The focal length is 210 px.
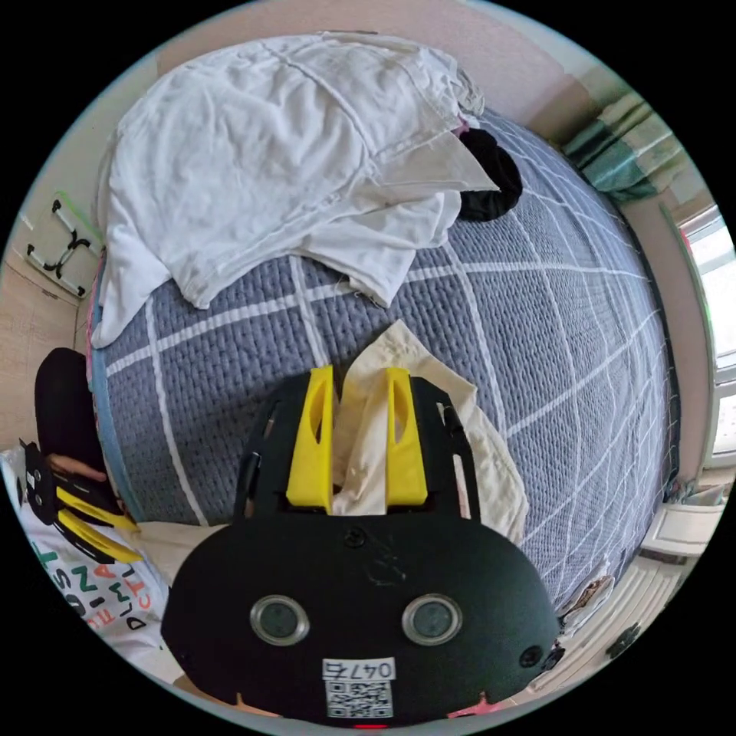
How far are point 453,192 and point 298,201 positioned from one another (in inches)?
5.90

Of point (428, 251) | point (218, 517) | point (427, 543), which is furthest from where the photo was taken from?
point (428, 251)

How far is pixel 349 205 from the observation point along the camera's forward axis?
0.547 ft

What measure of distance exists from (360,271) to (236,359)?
0.129 metres

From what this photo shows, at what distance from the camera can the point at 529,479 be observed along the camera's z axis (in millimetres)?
207

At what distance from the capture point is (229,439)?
15.3 cm

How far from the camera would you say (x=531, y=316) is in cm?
22.3

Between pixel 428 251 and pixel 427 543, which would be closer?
pixel 427 543

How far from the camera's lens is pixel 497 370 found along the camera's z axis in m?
0.206

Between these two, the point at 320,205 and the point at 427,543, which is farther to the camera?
the point at 320,205

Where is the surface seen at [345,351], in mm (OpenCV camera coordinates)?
(-20, -17, 176)

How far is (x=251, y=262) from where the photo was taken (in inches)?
6.10

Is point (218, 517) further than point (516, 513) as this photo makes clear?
No

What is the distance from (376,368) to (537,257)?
0.994ft

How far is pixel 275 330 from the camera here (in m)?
0.166

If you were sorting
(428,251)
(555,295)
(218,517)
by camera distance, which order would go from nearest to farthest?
(218,517)
(428,251)
(555,295)

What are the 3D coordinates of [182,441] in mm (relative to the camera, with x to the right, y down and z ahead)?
(-167, 62, 142)

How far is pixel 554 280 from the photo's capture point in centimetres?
23.9

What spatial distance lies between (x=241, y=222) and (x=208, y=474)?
224 mm

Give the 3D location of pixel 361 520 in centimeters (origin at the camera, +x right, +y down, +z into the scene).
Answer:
(-0.2, 3.8, 4.8)

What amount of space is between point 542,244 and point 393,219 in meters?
0.275

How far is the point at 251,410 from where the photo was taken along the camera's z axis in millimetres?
158

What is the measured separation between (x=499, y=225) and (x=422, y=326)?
0.212 metres
